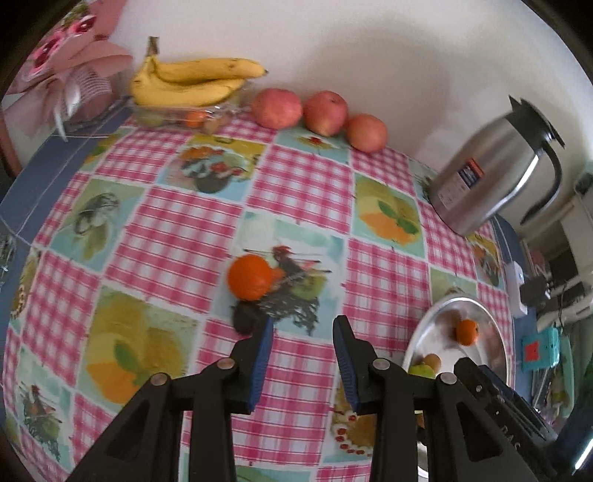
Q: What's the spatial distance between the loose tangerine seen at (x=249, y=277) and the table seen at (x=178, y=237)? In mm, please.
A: 95
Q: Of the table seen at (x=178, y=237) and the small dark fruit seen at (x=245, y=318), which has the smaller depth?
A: small dark fruit
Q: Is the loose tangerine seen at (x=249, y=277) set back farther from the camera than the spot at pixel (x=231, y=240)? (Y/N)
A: N
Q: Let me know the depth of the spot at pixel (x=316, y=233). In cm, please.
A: 24.8
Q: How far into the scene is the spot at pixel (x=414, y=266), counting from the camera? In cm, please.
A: 26.6
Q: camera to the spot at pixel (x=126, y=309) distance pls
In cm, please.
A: 16.1
